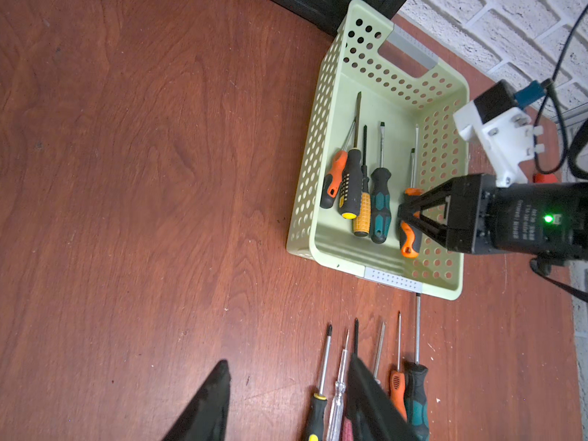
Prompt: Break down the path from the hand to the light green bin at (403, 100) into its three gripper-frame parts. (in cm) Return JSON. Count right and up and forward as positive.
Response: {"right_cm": 18.3, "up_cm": 7.4, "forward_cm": 38.5}

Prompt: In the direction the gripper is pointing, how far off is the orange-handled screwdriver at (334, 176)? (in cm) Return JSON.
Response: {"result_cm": 25.1}

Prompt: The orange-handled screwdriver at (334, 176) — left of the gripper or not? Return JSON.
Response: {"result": false}

